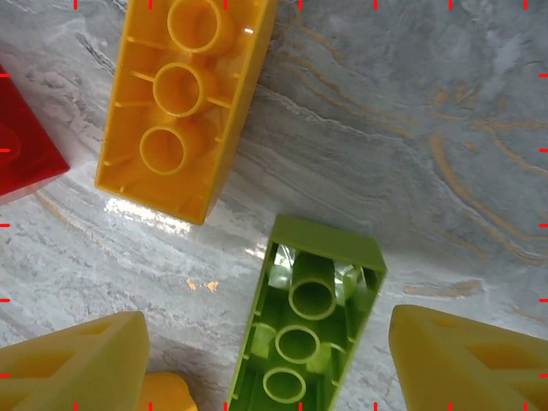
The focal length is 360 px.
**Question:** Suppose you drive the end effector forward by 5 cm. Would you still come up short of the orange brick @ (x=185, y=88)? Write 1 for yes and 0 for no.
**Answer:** 0

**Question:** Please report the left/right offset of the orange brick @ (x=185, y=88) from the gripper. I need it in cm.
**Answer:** left: 2.1 cm

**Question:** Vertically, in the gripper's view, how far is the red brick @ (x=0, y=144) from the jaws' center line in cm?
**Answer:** up: 4.0 cm

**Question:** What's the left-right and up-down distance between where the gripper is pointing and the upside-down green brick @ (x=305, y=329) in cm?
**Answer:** right: 1.1 cm, down: 0.8 cm

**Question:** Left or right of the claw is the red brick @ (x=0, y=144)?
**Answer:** left

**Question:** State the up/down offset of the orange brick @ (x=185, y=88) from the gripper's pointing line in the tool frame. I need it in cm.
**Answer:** up: 5.6 cm

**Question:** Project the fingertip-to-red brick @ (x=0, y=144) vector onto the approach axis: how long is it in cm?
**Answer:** 2.9 cm

